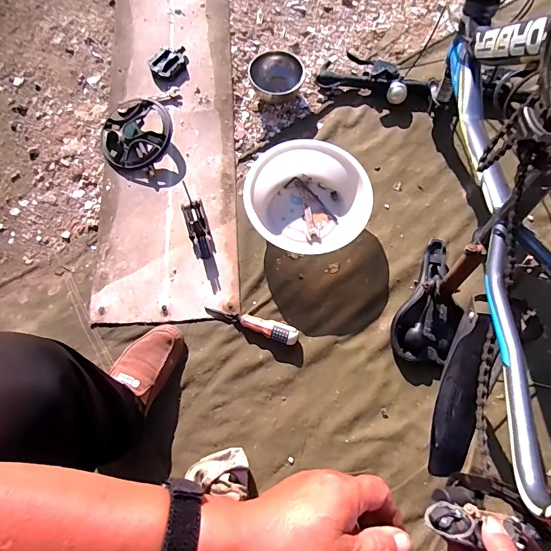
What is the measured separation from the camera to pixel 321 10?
3.177 ft

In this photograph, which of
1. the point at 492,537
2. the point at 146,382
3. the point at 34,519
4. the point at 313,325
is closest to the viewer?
the point at 34,519

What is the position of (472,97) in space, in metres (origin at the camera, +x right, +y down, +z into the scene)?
(0.342, -0.309, 0.658)

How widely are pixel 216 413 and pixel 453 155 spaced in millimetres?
746

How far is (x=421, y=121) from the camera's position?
880 mm

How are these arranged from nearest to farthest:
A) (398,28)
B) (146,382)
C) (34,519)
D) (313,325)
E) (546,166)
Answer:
1. (34,519)
2. (546,166)
3. (146,382)
4. (313,325)
5. (398,28)

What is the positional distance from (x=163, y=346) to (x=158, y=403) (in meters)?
0.10

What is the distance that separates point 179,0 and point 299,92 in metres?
0.40

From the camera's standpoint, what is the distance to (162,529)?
0.23 meters

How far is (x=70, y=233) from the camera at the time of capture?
835mm

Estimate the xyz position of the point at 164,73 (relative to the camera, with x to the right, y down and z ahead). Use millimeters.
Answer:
(-265, -480, 899)

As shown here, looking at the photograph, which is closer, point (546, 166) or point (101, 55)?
point (546, 166)

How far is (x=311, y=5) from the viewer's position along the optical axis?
3.183ft

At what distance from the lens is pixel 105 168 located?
2.824 feet

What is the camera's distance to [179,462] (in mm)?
687

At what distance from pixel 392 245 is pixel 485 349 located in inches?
15.62

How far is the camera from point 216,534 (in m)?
0.24

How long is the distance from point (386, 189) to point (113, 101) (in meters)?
0.67

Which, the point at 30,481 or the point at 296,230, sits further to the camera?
the point at 296,230

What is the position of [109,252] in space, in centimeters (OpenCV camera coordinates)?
(-35.4, -4.8, 80.5)

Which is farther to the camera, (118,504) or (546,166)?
(546,166)

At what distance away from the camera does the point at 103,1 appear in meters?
0.95

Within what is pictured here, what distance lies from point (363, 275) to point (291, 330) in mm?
193
